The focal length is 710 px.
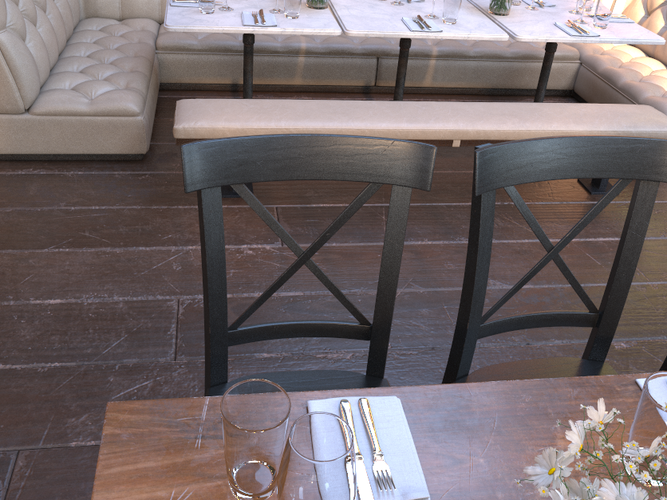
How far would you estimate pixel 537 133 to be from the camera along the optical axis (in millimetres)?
3110

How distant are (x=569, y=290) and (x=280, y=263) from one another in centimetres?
112

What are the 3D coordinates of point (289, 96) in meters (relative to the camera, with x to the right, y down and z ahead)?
(-0.27, -0.94, 4.24)

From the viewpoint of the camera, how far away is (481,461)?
3.56ft

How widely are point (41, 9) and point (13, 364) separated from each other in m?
2.08

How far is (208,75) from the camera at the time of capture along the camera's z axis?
4120 millimetres

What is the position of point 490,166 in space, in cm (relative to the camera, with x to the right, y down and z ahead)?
(30, -16, 136)

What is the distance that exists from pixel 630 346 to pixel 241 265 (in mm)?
1435

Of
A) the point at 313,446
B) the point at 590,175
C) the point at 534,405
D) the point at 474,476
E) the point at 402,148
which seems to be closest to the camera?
the point at 313,446

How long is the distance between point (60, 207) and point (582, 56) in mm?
3286

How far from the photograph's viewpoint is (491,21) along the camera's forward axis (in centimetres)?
347

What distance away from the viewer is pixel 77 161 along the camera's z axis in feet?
10.9

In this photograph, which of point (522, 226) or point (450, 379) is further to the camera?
point (522, 226)

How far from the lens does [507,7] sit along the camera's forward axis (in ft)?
11.7

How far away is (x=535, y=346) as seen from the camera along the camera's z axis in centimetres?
246

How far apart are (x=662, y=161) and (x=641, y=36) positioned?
233 centimetres

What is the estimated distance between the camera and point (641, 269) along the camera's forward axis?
2.91 metres

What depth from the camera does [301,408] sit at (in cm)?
114

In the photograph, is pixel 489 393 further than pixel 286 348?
No

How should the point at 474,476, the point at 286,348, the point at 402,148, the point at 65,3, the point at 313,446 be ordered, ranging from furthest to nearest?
1. the point at 65,3
2. the point at 286,348
3. the point at 402,148
4. the point at 474,476
5. the point at 313,446

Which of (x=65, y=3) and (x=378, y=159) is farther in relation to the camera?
(x=65, y=3)

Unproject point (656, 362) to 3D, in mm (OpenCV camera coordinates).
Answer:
(1096, 380, 2435)

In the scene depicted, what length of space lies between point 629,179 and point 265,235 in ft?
5.55
